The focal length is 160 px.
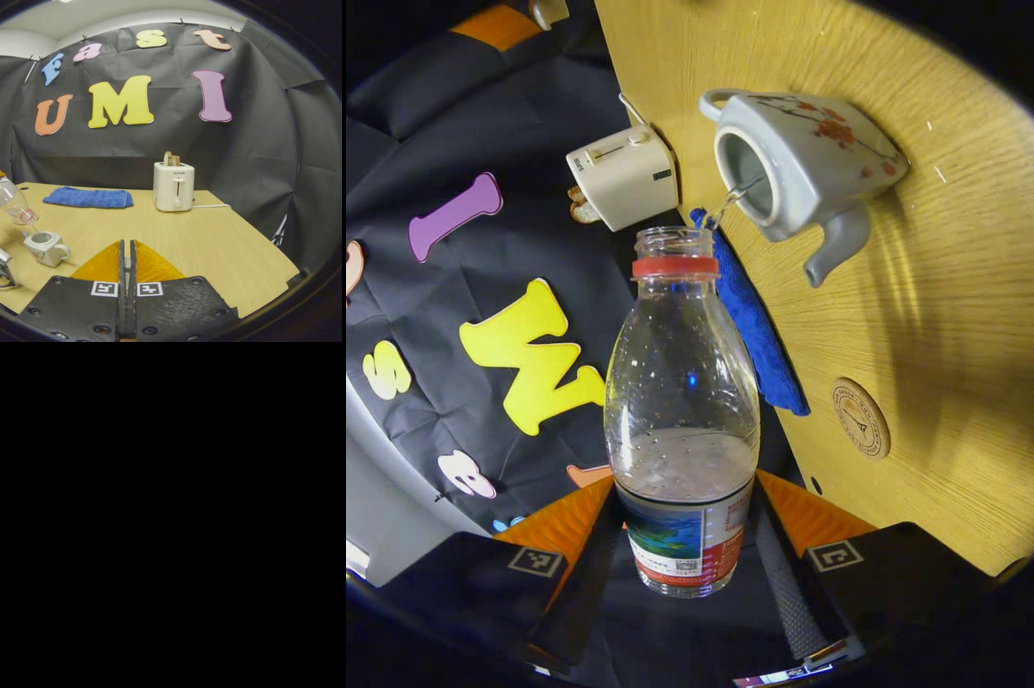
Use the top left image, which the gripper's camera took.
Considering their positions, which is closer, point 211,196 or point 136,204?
point 136,204

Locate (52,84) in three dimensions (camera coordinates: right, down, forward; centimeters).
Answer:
(-80.6, -81.0, 76.6)

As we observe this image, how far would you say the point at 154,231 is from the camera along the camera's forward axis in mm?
373

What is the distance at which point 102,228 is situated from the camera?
0.35 meters

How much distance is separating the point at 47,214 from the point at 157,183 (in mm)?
396

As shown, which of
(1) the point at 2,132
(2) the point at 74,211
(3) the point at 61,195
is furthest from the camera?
(1) the point at 2,132

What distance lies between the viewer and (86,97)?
750 mm

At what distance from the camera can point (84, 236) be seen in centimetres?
29.3

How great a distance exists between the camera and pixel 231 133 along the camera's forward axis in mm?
692

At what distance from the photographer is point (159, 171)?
519mm

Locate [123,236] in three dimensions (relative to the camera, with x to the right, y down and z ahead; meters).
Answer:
(-0.106, 0.176, 0.329)

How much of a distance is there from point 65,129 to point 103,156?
36.0 centimetres

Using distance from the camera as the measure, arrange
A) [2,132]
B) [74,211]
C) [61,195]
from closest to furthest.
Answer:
[74,211], [61,195], [2,132]

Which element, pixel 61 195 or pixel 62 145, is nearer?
pixel 61 195

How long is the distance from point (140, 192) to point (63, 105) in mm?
819

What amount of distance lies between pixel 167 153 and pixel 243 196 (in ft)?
1.52

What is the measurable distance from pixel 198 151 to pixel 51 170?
0.90 m

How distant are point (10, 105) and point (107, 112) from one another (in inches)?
41.05

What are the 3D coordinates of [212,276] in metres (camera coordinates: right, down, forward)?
(0.089, 0.196, 0.205)

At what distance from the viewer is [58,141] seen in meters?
0.77

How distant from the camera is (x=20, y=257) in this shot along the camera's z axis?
14.3 centimetres

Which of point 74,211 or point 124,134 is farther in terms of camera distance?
point 124,134

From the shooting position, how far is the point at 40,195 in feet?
1.76
